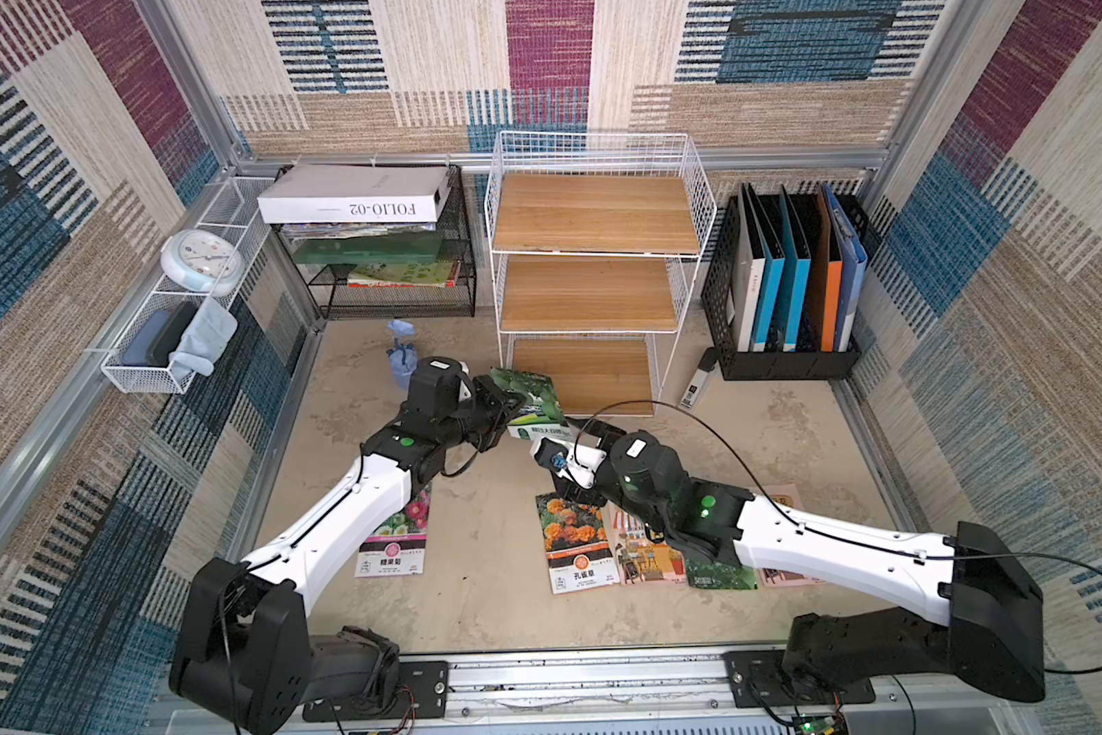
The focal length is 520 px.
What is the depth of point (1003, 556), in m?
0.448
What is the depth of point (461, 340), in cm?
117.3
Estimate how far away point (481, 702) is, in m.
0.741
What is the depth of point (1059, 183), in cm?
66.3
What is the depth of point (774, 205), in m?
1.027
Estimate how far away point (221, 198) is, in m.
0.886
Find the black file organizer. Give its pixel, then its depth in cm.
(782, 273), 89.9 cm
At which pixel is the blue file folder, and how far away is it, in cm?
(852, 257), 88.6 cm
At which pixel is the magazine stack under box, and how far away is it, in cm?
(292, 233), 79.7 cm
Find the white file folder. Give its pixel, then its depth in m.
(750, 262), 0.882 m
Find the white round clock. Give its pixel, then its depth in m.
(204, 262), 0.763 m
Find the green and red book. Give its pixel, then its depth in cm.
(444, 275), 102.9 cm
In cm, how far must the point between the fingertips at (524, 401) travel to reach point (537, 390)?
3.6
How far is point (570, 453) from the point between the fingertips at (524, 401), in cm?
21.9
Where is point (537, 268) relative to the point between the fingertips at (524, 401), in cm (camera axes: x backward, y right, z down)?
-14.2, 1.8, -23.5
